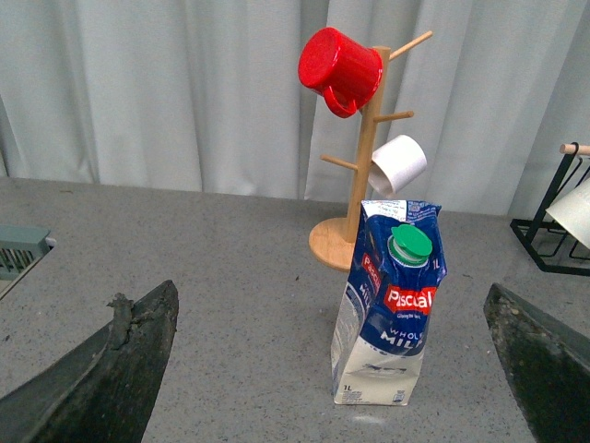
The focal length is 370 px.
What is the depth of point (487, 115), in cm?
60.7
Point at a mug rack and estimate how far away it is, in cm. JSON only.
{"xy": [333, 237], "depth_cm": 59.4}
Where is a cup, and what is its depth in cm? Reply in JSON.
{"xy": [400, 161], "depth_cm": 50.7}
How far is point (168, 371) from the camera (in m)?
0.391
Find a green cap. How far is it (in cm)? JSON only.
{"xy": [410, 245], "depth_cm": 27.2}
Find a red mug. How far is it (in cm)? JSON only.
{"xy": [343, 69], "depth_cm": 38.8}
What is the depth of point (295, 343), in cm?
43.1
